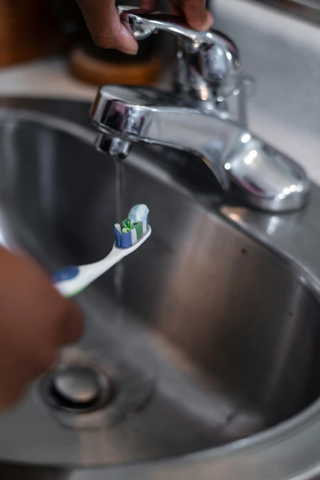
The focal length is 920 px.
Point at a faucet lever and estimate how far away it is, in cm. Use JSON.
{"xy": [193, 52], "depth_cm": 71.4}
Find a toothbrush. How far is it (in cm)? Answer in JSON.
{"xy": [118, 252], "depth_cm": 65.4}
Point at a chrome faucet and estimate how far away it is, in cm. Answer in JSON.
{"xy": [200, 117], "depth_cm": 71.0}
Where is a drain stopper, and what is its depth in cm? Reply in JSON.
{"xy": [76, 384], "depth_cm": 79.4}
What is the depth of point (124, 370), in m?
0.806
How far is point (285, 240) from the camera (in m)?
0.710
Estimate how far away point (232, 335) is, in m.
0.751
